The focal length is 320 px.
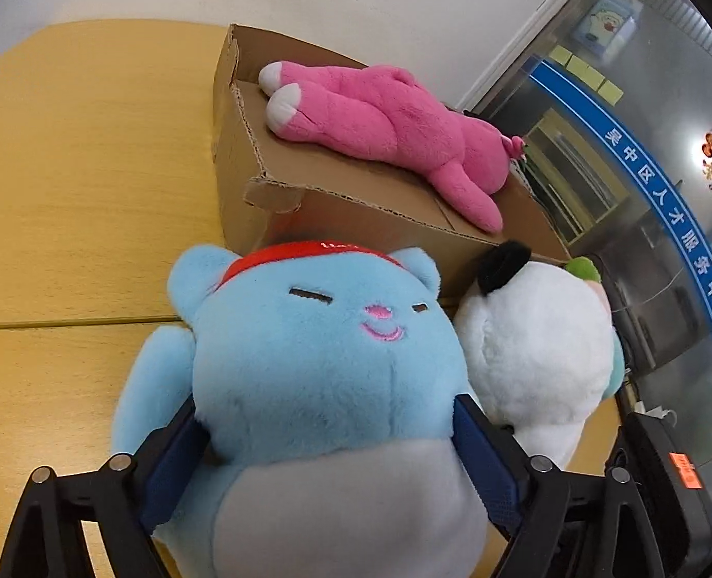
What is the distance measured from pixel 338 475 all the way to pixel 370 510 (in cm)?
1.3

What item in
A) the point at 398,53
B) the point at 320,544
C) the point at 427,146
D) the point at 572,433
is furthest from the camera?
the point at 398,53

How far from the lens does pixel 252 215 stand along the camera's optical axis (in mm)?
137

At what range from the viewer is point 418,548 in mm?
65

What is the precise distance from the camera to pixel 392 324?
0.095 metres

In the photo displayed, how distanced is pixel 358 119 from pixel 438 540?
0.326m

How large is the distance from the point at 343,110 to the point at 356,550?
1.068ft

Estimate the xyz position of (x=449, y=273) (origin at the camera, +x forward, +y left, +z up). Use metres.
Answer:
(0.213, -0.065, 0.011)

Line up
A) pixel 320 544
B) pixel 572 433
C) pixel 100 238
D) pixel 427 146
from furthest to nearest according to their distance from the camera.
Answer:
pixel 427 146
pixel 572 433
pixel 100 238
pixel 320 544

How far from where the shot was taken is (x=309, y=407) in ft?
0.249

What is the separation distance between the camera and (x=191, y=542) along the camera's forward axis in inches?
2.36

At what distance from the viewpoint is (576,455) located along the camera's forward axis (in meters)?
0.280

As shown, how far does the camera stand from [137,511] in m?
0.044

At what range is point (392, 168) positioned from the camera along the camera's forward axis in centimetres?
37.1

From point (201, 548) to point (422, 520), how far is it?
6.3 cm

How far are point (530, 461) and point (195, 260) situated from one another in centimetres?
13.2

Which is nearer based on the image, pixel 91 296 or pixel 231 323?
pixel 231 323

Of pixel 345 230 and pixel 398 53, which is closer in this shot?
pixel 345 230

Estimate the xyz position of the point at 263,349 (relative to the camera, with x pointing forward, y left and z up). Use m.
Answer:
(0.078, 0.024, -0.015)

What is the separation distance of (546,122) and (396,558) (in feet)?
4.043

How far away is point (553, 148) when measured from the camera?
0.856 m

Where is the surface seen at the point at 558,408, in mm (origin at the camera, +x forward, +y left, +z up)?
(165, -134, -74)

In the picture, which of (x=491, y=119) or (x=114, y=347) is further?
(x=491, y=119)
